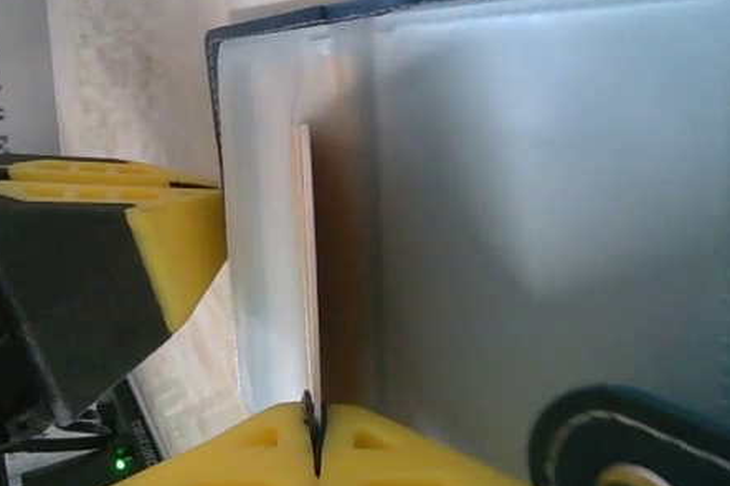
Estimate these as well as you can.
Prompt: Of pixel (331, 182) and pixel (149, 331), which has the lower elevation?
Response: pixel (331, 182)

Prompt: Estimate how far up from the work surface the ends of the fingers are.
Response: 2.7 cm

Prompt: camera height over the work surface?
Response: 6.8 cm

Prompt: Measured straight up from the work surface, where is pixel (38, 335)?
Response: 5.7 cm

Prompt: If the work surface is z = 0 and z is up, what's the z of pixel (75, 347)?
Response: 4.9 cm

